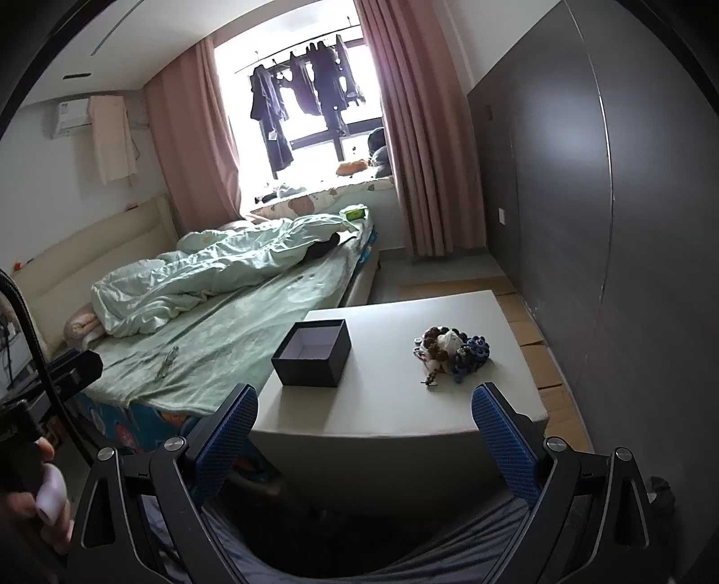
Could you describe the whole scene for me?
This is a bedroom with an unmade bed under pale green bedding, pink curtains and clothes hanging in front of a bright window. In front of the camera is a white table holding an open box and a small pile of beaded or braided items. A dark panelled wall runs along the right side, and gripper jaws show at the bottom of the view.
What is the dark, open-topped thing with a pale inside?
An empty black box
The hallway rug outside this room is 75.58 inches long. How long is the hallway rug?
75.58 inches
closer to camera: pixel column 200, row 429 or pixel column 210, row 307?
pixel column 200, row 429
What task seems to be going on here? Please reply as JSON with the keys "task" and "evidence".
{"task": "probably putting the small beaded or braided items into the black box", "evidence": "an empty open box and a pile of small items sit on the white table in front of the gripper jaws"}
